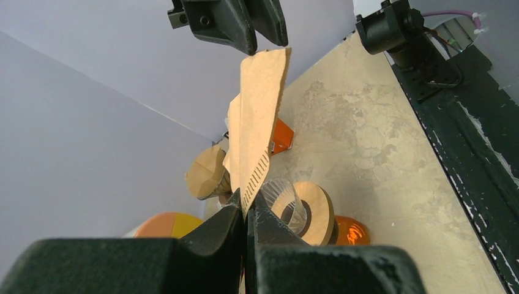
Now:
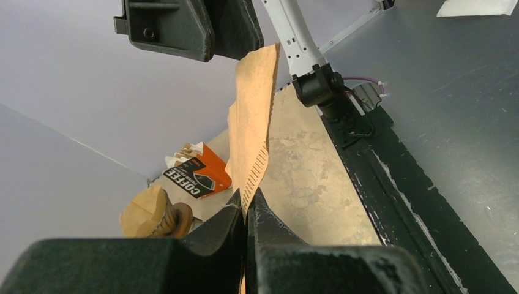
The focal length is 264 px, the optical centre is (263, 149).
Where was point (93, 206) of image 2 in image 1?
[166, 165]
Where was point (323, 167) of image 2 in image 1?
[393, 124]
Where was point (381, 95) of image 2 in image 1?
[476, 31]
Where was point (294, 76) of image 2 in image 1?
[359, 17]
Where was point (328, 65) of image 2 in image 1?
[404, 1]
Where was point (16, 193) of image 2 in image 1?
[107, 154]
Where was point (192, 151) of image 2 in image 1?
hidden
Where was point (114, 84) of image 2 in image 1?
[175, 49]
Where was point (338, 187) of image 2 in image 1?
[411, 146]
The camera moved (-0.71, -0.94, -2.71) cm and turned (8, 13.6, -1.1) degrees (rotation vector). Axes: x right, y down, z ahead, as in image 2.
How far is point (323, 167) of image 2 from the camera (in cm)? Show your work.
Match in image 1: (393, 124)
Lens distortion: small
With the camera's turn undone = (393, 124) rotated by (-8, -13.6, 1.1) degrees = (322, 163)
Disparity in y = 163 - 167 = -4 px, too small to triangulate
Depth ~ 56.6 cm
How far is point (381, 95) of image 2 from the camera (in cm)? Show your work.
Match in image 1: (476, 31)
Lens distortion: small
With the camera's turn undone = (476, 31) rotated by (-8, -13.6, 1.1) degrees = (383, 88)
Disparity in y = 88 - 95 = -7 px, too small to triangulate
Depth ~ 56.2 cm
